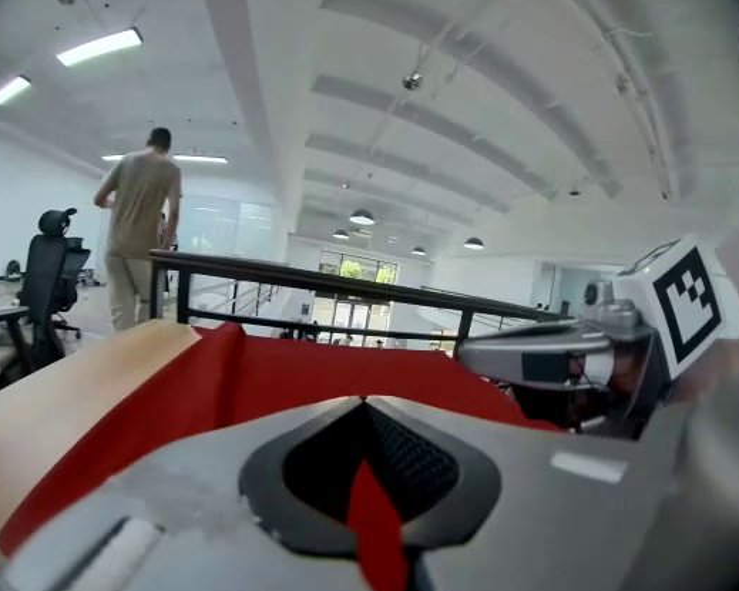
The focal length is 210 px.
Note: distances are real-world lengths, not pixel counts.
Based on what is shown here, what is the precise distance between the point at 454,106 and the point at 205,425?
4.085 meters

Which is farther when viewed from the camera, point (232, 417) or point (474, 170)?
point (474, 170)

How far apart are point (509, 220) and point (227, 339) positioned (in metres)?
6.795

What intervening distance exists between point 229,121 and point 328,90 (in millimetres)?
2365

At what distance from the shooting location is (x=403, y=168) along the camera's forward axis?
4442mm

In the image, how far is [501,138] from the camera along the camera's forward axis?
2.914m

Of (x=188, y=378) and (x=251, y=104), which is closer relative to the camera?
(x=188, y=378)

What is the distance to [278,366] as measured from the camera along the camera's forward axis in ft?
1.880

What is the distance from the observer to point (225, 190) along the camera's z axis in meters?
4.463

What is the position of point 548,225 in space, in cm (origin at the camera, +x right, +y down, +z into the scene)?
(437.6, -166.3, 429.5)

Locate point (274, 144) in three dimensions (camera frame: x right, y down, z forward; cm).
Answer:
(-95.7, -154.3, 180.3)

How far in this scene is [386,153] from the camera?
416.2cm

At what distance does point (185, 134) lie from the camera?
10.639 feet

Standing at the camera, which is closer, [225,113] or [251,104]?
[251,104]

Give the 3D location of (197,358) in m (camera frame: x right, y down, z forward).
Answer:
(-0.446, 0.167, 0.457)

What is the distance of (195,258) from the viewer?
71.2 centimetres

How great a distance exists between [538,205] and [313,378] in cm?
647.5

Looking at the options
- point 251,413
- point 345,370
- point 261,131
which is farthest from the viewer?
point 261,131

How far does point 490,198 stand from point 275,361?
6374mm

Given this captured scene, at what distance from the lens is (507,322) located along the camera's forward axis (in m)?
5.312

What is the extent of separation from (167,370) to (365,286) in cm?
75.7

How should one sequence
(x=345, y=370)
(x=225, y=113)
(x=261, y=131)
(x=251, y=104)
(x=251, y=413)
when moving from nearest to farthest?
1. (x=251, y=413)
2. (x=345, y=370)
3. (x=251, y=104)
4. (x=261, y=131)
5. (x=225, y=113)

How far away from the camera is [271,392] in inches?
17.62
